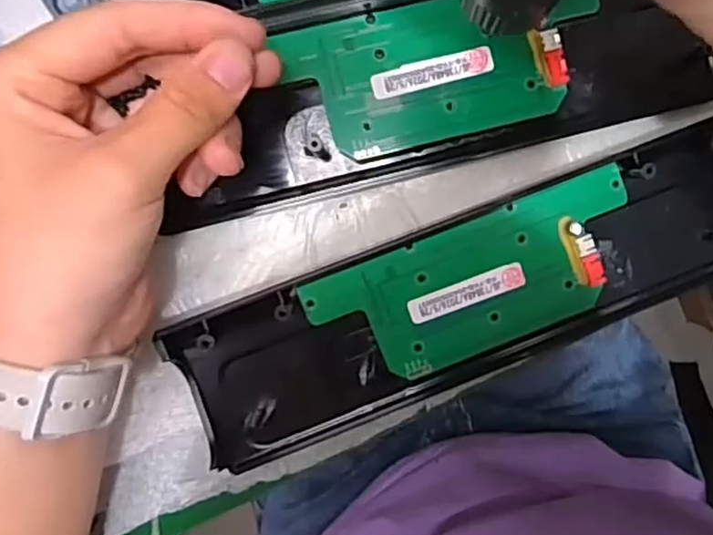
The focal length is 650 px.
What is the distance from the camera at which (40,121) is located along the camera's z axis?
20.6cm

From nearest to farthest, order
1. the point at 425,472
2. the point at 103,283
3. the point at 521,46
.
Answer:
the point at 103,283, the point at 521,46, the point at 425,472

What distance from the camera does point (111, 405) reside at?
226 mm

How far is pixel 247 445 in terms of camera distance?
27.8 centimetres

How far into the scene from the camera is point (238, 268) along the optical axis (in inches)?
10.85

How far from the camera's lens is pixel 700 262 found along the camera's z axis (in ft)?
0.871

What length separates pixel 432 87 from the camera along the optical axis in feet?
0.856

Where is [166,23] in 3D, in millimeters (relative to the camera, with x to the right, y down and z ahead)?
(-56, -75, 213)

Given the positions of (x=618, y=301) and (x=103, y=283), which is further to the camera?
(x=618, y=301)

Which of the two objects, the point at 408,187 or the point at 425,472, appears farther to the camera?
the point at 425,472

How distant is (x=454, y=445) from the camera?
426 millimetres

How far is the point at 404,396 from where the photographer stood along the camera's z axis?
0.911 ft

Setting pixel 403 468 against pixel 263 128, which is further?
pixel 403 468

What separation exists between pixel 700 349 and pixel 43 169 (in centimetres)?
109.5

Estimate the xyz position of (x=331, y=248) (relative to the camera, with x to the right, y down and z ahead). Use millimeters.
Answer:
(-8, -8, 275)

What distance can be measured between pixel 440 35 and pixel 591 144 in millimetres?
77

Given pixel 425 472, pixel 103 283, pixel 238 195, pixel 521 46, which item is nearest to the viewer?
pixel 103 283

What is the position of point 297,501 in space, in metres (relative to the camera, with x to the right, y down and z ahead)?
(-0.036, 0.157, 0.450)

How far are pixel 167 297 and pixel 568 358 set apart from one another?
0.871ft

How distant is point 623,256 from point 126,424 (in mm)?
217

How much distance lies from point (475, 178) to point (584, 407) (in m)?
0.223

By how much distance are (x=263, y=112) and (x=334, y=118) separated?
3.4 cm

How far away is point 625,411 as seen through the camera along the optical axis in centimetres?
42.5
